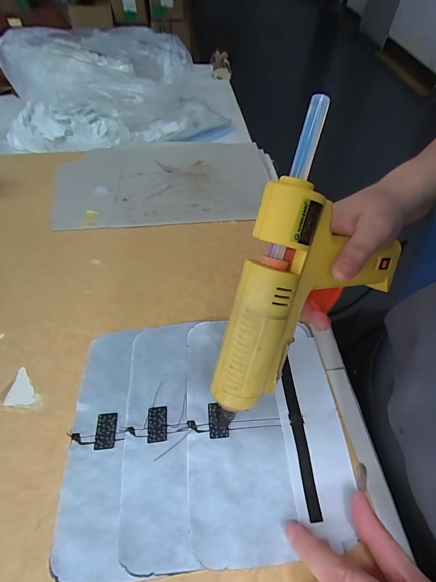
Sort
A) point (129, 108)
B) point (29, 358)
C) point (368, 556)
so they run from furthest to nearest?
point (129, 108), point (29, 358), point (368, 556)

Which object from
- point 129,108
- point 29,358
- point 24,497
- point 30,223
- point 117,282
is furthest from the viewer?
point 129,108

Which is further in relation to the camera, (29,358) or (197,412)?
(29,358)

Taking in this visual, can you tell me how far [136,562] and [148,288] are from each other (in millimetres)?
241

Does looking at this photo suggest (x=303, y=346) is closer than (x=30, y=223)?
Yes

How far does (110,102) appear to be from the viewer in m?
0.57

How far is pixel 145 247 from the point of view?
38.5cm

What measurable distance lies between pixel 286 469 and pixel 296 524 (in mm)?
36

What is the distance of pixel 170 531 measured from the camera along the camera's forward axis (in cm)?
20.3

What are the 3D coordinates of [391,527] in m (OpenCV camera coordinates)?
(0.127, 0.173, 0.203)

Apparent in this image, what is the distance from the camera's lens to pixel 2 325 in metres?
0.31

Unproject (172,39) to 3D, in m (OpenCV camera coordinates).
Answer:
(-0.084, -0.465, 0.599)

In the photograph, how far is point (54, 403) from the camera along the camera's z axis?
265 mm

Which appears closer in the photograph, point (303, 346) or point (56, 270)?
point (303, 346)

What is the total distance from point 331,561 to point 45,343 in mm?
296

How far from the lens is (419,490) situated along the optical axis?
0.17 metres

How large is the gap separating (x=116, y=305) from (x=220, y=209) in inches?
7.74

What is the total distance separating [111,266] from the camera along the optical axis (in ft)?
1.21

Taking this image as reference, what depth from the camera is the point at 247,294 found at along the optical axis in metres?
0.20

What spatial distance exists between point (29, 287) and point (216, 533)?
12.18 inches

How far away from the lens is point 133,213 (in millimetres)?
418

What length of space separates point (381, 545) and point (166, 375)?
204mm

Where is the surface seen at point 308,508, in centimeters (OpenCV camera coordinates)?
(6.8, 16.4, 21.1)
